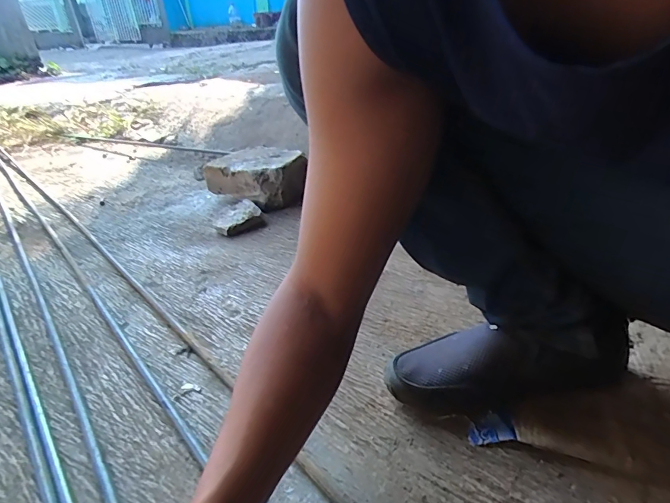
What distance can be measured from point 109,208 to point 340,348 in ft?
3.221

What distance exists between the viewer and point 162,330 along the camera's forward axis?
622mm

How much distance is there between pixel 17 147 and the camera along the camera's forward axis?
187.2 cm

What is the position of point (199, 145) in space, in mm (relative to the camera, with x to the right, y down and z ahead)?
(-492, -386, 1487)

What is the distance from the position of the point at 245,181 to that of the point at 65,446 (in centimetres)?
63.8

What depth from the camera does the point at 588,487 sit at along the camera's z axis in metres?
0.372

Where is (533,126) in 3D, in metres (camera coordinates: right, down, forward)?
(0.107, -0.067, 0.222)

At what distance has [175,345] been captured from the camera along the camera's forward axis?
587 mm

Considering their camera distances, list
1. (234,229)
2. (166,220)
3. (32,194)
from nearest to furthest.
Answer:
1. (234,229)
2. (166,220)
3. (32,194)

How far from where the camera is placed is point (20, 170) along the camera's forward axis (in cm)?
149.3

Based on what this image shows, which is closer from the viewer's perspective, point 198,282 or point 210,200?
point 198,282

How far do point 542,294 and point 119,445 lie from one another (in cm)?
47.1

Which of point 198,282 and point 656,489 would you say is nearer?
point 656,489

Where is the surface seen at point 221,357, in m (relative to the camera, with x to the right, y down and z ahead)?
(-0.155, 0.144, 0.558)

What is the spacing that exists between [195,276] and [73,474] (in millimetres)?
374

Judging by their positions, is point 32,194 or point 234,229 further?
point 32,194

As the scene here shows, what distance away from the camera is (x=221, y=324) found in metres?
0.622

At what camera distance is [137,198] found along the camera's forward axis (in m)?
1.139

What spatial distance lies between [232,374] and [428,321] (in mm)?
277

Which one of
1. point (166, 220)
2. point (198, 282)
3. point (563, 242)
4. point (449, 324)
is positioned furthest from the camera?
point (166, 220)

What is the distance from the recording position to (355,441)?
429 mm

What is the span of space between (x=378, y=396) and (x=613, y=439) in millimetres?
236

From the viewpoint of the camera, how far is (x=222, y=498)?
279 mm
